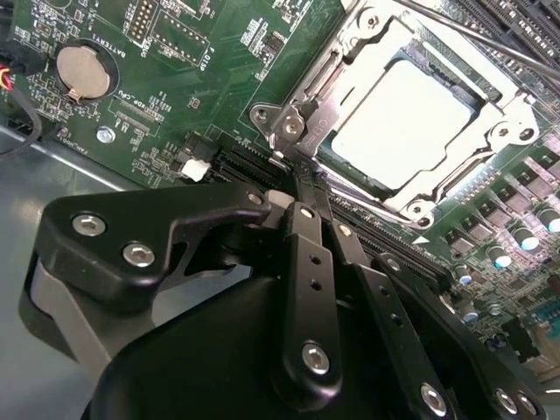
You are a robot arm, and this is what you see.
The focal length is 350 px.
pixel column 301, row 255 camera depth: 0.091 m.
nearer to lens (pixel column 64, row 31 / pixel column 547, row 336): Pixel column 64, row 31.
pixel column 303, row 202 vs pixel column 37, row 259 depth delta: 0.061 m.
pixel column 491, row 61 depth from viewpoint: 0.126 m.
